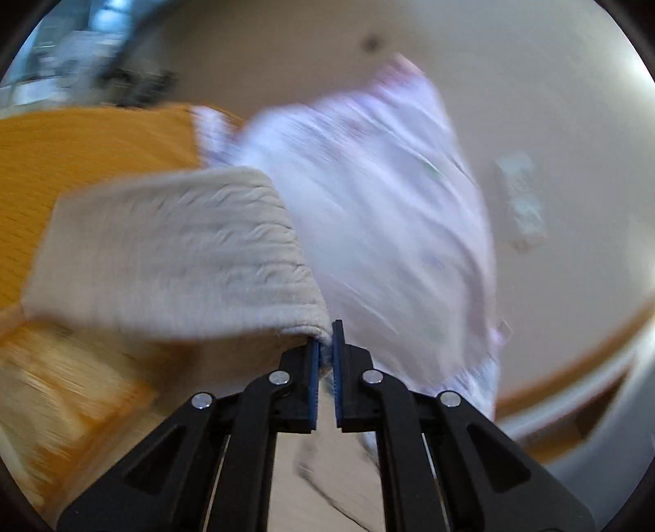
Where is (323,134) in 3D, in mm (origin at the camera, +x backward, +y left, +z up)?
(-282, 3, 165)

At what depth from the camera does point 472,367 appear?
46.5 cm

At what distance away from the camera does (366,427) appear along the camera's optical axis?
67 millimetres

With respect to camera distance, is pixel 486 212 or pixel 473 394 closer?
pixel 486 212

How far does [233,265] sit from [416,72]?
16.19 inches

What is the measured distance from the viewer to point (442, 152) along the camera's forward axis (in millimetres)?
287

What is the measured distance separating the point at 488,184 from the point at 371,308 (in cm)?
32.7

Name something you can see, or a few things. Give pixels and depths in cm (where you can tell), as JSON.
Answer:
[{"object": "pillow", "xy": [368, 213], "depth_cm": 28.6}, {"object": "orange bedspread", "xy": [82, 147]}, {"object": "sleeve", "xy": [172, 254], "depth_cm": 12.0}]

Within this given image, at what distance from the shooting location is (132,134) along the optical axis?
17.1 cm

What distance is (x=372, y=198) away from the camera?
286mm

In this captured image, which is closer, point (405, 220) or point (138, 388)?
point (138, 388)

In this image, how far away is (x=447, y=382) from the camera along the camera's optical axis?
18.39 inches

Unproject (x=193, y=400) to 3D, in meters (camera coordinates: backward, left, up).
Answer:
(-0.064, 0.042, -0.043)

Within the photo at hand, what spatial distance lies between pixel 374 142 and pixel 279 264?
0.24m

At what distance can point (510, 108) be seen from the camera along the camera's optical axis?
1.013 feet

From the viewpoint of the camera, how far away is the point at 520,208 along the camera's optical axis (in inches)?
15.02

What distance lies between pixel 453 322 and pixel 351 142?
299 mm

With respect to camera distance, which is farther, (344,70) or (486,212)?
(486,212)
